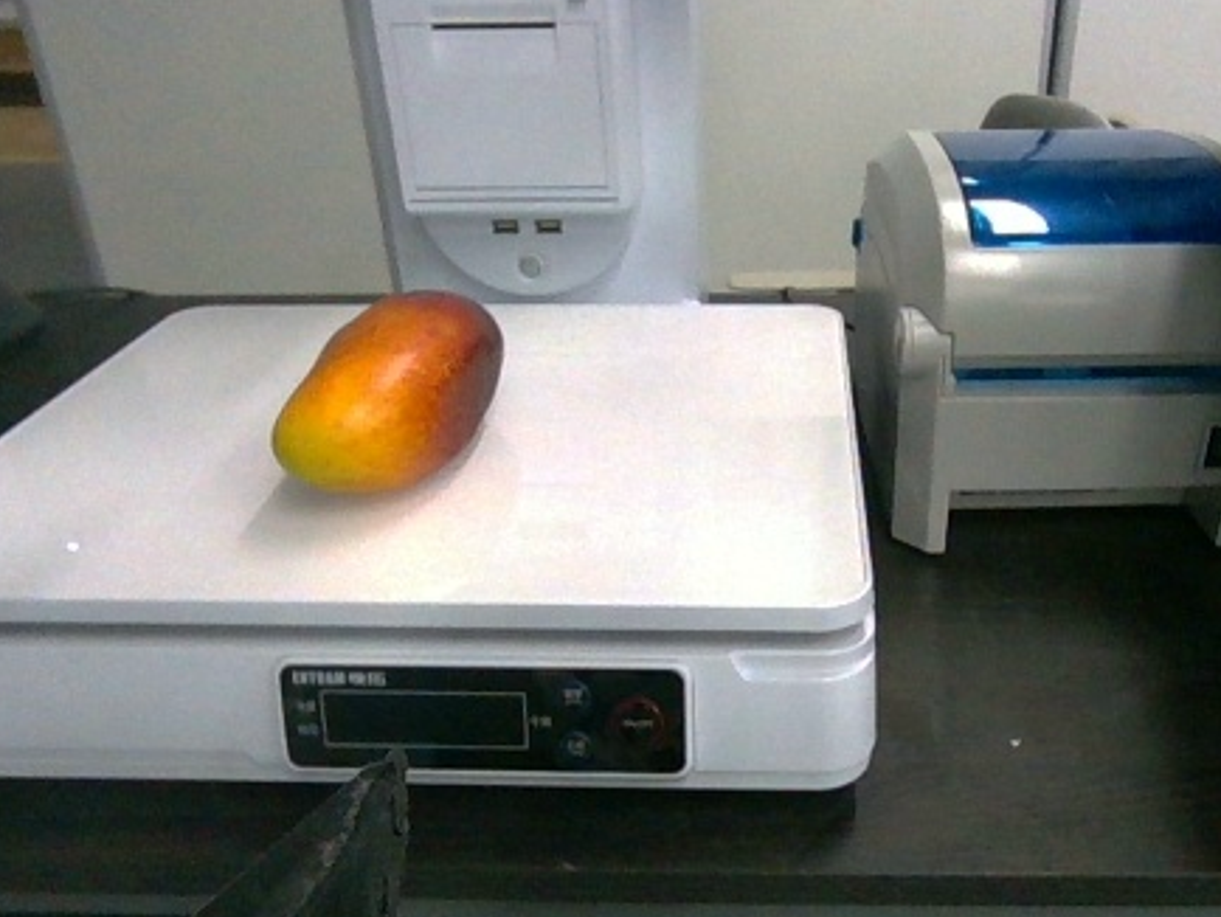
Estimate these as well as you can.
(1) With the gripper opened to 41mm, will the mango seen at (x=389, y=392) fit between the fingers? Reply YES or NO.
Solution: NO
